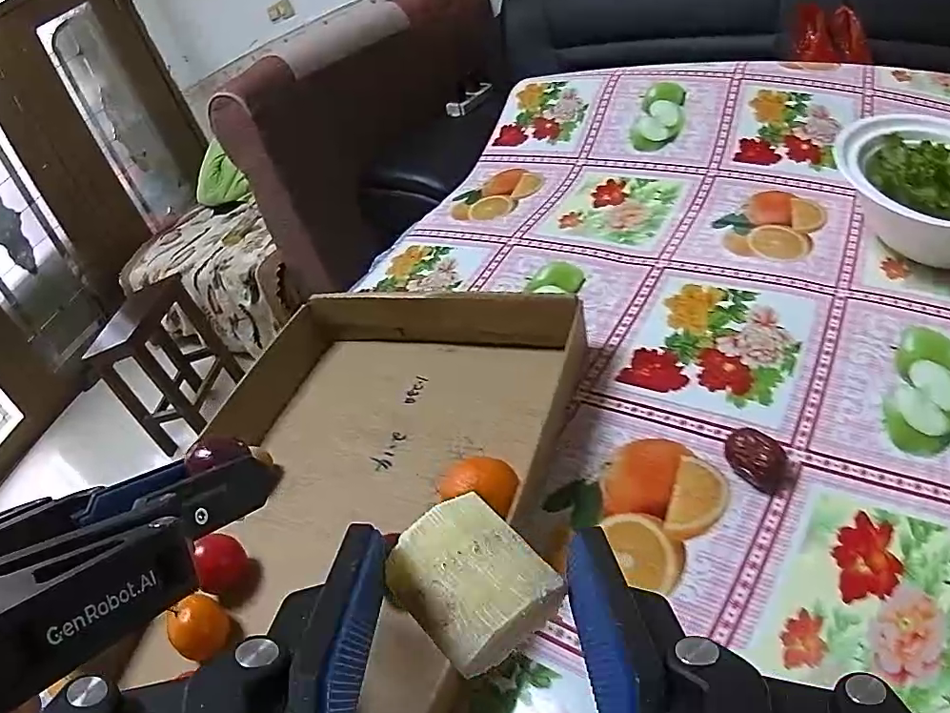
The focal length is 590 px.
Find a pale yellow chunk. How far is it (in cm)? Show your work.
Location: (464, 575)
Endpoints: (420, 625), (519, 535)
Size in the image = √((519 - 420)² + (625 - 535)²) = 134 px
True size ≈ 2.9 cm
Depth = focal length · true size / size in the image = 590 · 2.9 / 134 = 12.8 cm
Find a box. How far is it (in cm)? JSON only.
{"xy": [373, 390], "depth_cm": 37.2}
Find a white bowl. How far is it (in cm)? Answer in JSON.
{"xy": [940, 243], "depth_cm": 25.0}
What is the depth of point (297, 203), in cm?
133.5
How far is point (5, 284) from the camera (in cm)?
219.7
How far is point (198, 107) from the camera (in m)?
2.82
